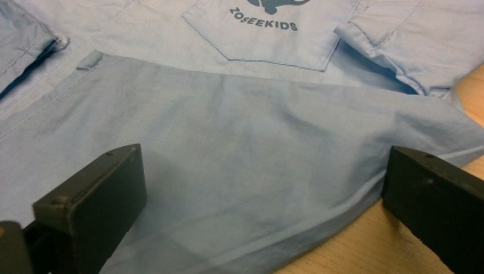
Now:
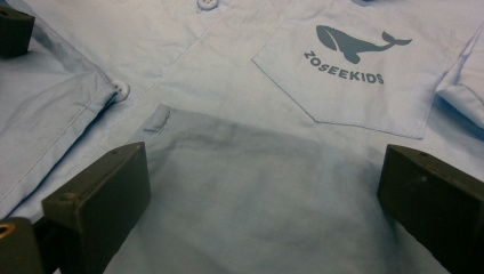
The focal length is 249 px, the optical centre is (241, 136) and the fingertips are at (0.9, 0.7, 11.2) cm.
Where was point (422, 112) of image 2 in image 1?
[327, 51]
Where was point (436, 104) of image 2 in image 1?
[340, 46]
